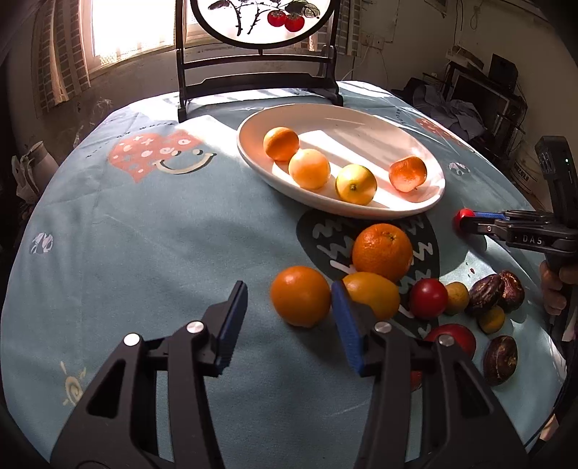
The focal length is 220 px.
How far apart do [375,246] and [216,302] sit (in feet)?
0.372

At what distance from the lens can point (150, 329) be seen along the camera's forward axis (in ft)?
0.384

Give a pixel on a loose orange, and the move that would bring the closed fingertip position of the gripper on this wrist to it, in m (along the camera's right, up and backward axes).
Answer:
(300, 296), offset (0.006, -0.002, 0.014)

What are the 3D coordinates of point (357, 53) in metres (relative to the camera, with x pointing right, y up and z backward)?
(0.337, 0.863, -0.799)

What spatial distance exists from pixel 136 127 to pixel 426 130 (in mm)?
605

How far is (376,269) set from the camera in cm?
14.0

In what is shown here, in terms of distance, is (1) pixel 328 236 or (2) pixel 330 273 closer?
(2) pixel 330 273

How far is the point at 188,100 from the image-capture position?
0.424 meters

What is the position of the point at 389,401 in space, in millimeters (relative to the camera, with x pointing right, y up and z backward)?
(27, -47, -42)

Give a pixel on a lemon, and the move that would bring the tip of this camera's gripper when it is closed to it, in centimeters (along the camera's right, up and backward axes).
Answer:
[356, 184], offset (5.5, 7.1, -4.5)

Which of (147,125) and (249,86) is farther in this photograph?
(249,86)

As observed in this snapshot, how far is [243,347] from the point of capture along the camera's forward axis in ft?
0.396

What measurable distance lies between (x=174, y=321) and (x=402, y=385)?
135 mm

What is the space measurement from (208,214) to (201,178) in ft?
0.202

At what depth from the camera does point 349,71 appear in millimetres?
971

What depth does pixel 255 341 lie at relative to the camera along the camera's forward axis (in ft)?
0.407

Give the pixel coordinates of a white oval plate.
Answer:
(426, 196)

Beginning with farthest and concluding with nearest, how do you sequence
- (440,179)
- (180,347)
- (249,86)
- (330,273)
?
(249,86)
(440,179)
(330,273)
(180,347)

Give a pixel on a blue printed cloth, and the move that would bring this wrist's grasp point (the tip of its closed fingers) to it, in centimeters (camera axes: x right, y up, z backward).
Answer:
(145,235), offset (-12.7, 2.9, -3.5)

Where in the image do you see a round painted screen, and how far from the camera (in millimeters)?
(258, 77), 409 millimeters

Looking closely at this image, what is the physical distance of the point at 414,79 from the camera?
0.936 meters

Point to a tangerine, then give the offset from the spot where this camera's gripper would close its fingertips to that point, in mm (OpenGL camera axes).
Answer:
(407, 173), offset (121, 91, -68)

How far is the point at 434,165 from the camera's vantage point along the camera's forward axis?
0.236 m
